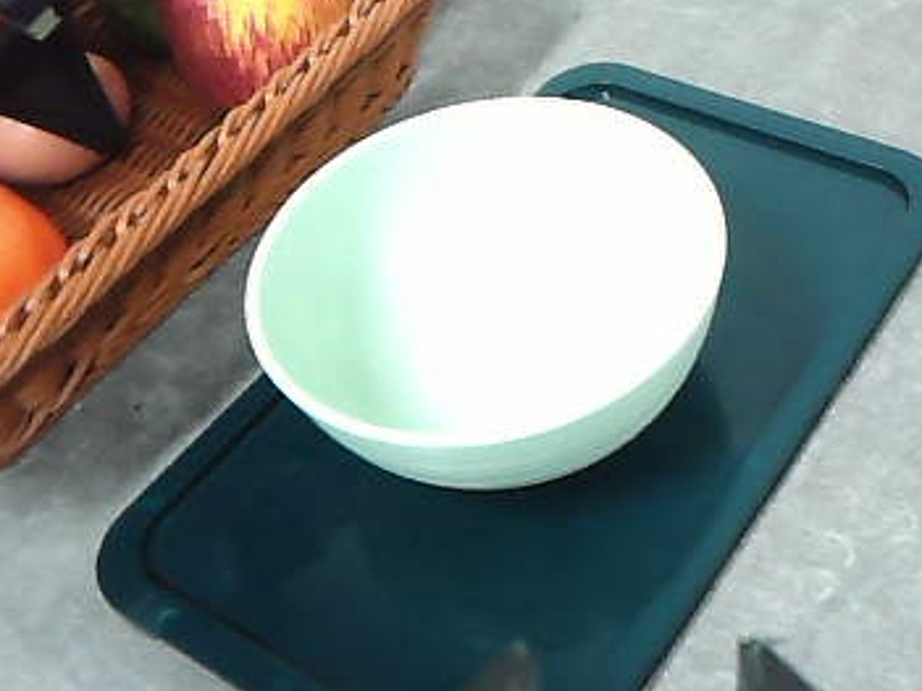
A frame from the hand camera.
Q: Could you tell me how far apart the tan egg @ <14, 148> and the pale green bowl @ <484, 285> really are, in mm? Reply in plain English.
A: The tan egg @ <14, 148> and the pale green bowl @ <484, 285> sit about 185 mm from each other.
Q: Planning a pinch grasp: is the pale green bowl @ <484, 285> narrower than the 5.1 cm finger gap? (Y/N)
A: N.
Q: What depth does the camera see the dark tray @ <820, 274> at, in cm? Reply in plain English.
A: The estimated depth of the dark tray @ <820, 274> from the camera is 39.2 cm.
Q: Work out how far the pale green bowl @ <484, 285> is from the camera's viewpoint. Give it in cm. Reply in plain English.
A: The pale green bowl @ <484, 285> appears at a camera distance of 37.1 cm.
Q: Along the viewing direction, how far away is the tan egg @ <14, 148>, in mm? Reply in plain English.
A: The depth of the tan egg @ <14, 148> is 419 mm.
